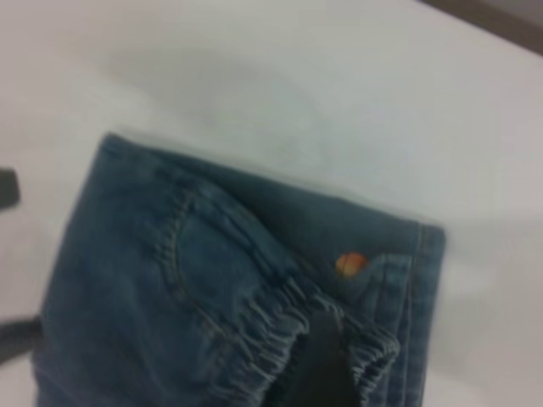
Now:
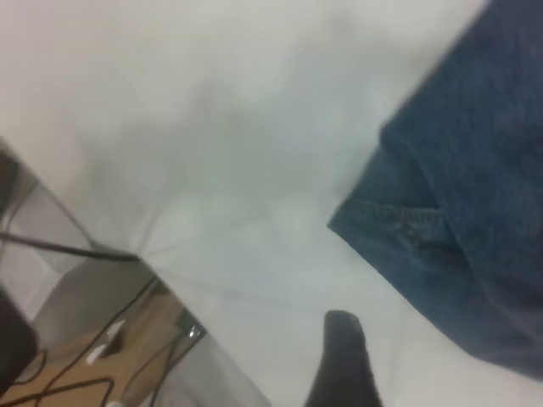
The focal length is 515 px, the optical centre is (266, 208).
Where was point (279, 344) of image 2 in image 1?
out of view
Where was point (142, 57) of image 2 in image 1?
out of view
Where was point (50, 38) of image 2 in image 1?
out of view
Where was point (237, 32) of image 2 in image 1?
out of view
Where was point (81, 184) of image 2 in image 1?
out of view
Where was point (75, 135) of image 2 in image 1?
out of view
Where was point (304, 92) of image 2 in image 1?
out of view
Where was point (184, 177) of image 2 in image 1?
out of view
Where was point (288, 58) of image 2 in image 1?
out of view
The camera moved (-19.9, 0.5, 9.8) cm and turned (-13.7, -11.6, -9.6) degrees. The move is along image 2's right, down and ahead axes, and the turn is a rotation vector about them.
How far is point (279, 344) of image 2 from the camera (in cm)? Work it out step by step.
Match in image 1: out of view, so can't triangulate
Depth by eye ≈ 41.0 cm
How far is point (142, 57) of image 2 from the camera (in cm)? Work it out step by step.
Match in image 1: out of view, so can't triangulate
Depth by eye ≈ 44.3 cm
